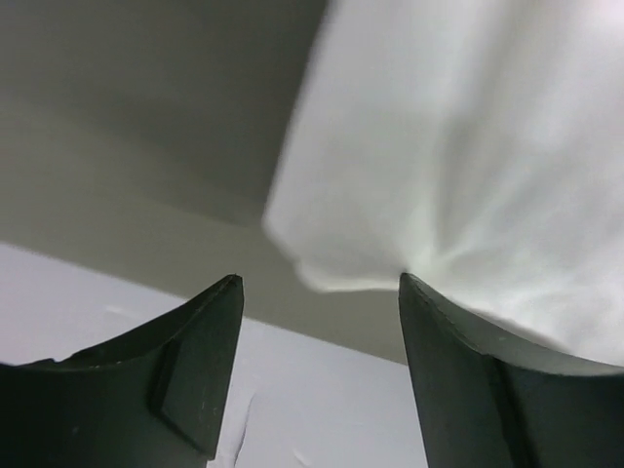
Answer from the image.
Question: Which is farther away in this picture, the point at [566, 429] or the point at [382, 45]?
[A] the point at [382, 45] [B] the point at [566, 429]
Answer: A

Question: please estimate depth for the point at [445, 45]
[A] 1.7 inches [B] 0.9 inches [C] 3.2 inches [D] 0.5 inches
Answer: C

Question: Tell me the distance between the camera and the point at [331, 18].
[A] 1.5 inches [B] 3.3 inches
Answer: B

